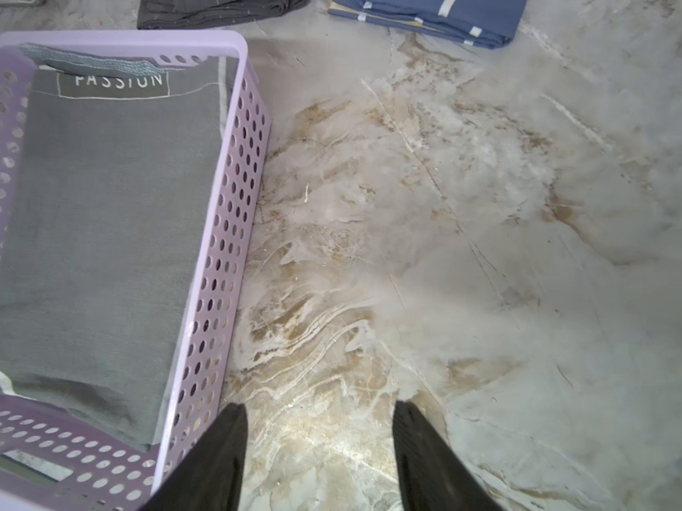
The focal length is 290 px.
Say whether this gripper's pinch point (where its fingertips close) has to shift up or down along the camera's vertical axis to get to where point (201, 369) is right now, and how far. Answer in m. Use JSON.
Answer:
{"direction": "down", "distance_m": 0.028}

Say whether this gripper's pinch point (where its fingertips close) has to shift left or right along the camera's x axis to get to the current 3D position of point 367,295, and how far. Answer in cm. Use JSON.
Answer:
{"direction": "right", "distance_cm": 2.8}

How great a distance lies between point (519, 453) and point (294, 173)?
28.5 centimetres

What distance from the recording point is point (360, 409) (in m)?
0.242

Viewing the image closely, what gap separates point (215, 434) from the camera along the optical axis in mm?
75

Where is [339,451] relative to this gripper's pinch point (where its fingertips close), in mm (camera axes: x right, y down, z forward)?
(4, 101, 144)

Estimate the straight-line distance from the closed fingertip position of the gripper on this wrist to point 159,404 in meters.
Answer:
0.156

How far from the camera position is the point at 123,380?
0.202 m

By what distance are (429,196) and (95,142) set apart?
0.302 meters

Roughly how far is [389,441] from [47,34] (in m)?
0.446

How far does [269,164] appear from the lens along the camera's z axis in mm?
282

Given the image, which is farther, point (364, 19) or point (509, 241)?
point (364, 19)

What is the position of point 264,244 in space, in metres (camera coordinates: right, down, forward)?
(-0.074, -0.010, 0.271)

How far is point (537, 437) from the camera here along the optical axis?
22.7 cm

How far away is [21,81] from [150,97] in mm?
141

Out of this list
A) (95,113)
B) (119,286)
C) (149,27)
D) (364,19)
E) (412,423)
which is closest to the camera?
(412,423)

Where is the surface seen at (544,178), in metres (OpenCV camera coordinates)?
(0.169, -0.060, 0.252)

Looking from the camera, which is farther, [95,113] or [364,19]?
[364,19]

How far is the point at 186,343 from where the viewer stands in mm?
181

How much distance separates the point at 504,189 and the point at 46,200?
0.402 meters

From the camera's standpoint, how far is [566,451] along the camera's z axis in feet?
0.734

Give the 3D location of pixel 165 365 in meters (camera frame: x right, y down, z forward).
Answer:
(-0.123, 0.071, 0.192)

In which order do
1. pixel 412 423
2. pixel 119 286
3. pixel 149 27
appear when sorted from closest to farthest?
1. pixel 412 423
2. pixel 119 286
3. pixel 149 27

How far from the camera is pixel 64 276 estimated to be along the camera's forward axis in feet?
0.764

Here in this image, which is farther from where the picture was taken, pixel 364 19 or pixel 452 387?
pixel 364 19

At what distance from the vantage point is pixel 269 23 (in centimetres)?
30.5

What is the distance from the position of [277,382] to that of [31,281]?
0.231 meters
